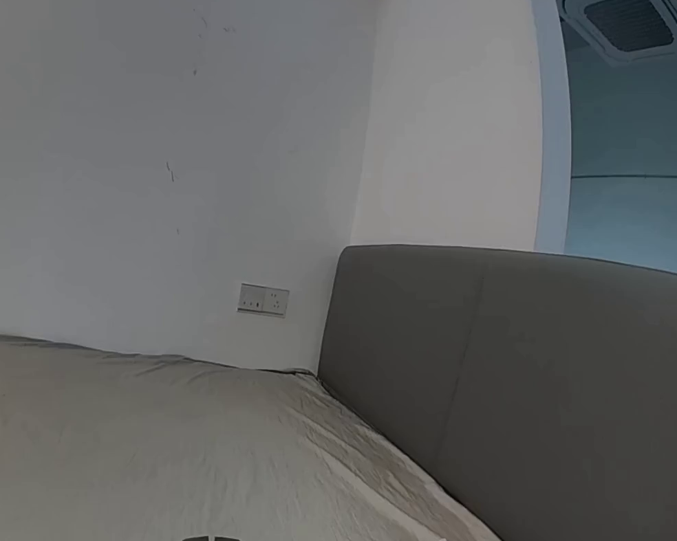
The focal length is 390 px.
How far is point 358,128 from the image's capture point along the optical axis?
1.512 metres

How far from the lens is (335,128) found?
1472mm

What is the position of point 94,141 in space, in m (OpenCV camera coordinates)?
(-0.771, -0.488, 1.118)

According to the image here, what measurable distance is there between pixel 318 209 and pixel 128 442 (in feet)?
3.472

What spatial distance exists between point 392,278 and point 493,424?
513mm

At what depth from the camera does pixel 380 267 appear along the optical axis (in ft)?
3.774

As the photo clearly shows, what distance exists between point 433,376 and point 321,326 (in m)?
0.698

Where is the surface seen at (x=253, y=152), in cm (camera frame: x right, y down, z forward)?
(-27.6, -42.7, 134.8)

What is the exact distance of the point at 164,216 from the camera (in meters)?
1.227

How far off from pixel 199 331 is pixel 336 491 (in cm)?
84.2

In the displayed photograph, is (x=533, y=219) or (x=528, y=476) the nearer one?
(x=528, y=476)

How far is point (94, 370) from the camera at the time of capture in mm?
916

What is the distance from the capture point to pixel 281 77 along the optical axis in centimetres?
138.4

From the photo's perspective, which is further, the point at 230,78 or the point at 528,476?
the point at 230,78

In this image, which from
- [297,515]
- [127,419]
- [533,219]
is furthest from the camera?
[533,219]

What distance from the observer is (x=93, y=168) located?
3.676 feet

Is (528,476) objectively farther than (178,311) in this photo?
No

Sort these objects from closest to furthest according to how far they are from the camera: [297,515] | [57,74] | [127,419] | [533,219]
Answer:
[297,515] → [127,419] → [533,219] → [57,74]

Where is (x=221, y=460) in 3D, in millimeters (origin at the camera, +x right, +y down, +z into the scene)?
(-208, 351, 637)

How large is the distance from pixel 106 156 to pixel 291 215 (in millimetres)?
675

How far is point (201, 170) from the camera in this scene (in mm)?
1275

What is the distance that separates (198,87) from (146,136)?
10.15 inches

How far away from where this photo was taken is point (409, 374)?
91.5 centimetres
